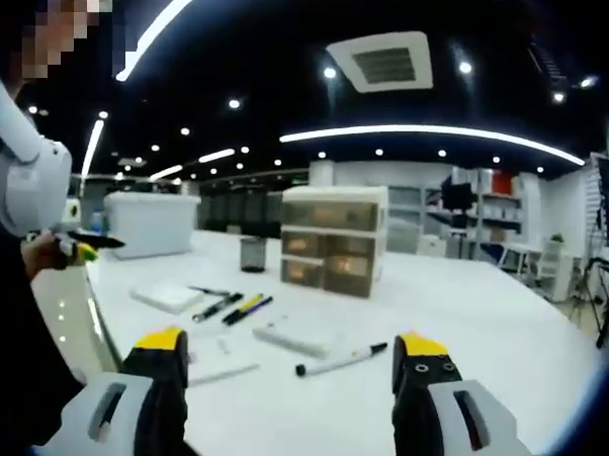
does pixel (343, 223) exceed 20 inches in distance from the camera
Write 1 for yes and 0 for no. Answer: 0
What's the z-distance of pixel (211, 119) from the camera? A rough figure will do. Write numbers in words. Answer: one hundred forty-one inches
Under 8.5 inches from the camera, pixel (268, 312)? Write 1 for yes and 0 for no. Answer: 0
Give me the range from the camera to pixel (243, 351). A rough figure will do. Write numbers in words. Answer: nine inches
For this image, determine the depth of pixel (247, 390). A rough figure will do. Write numbers in words. Answer: six inches
